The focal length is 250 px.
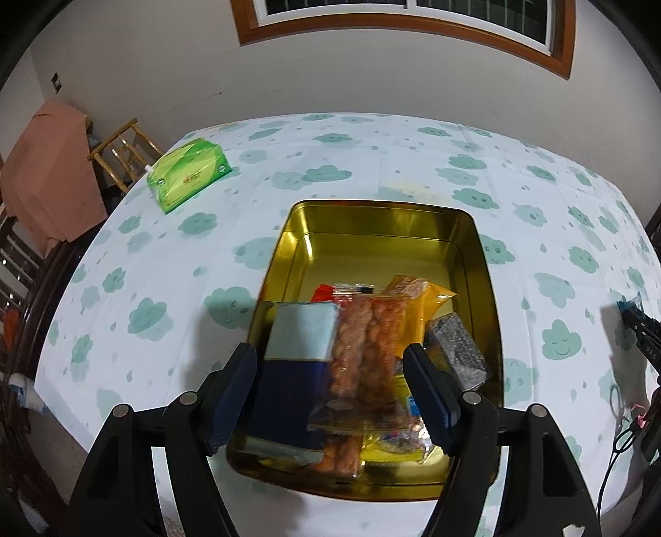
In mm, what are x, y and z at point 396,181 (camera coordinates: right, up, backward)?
(92, 136, -322)

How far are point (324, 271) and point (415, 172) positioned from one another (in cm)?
21.4

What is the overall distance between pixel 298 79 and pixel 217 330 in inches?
46.44

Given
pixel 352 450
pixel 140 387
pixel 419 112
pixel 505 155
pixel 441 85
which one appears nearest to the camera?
pixel 352 450

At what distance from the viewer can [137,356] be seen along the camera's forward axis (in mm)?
216

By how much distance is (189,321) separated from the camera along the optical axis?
23.6cm

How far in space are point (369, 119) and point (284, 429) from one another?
0.54 meters

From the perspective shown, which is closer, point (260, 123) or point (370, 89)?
point (260, 123)

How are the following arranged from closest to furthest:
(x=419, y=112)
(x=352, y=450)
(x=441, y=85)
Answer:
(x=352, y=450) < (x=441, y=85) < (x=419, y=112)

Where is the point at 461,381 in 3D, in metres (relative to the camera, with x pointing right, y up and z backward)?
(0.090, -0.068, -0.148)

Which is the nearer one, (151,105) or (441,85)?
(441,85)

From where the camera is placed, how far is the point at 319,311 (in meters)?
0.18

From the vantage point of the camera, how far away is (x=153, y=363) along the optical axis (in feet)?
0.69

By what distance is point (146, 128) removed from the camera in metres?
1.12

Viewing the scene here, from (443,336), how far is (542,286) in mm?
170

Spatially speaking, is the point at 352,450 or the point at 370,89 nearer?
the point at 352,450

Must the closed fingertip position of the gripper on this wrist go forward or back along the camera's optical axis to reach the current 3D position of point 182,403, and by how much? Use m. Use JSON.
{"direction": "back", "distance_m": 0.065}

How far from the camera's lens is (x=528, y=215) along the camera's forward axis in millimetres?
273

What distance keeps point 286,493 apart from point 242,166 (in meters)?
0.45

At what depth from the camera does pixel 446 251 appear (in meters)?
0.25

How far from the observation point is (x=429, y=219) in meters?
0.23

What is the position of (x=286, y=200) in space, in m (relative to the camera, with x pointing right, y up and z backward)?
(-0.056, 0.106, -0.320)

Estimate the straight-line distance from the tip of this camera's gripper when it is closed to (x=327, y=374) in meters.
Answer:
0.04

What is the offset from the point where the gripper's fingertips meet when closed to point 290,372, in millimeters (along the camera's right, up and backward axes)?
(-26, -27, -32)

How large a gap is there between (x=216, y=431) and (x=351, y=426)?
0.10m

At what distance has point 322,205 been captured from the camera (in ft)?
0.77

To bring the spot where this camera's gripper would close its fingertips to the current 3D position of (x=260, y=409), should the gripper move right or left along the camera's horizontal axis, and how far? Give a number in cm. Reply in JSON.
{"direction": "left", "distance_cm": 4.7}
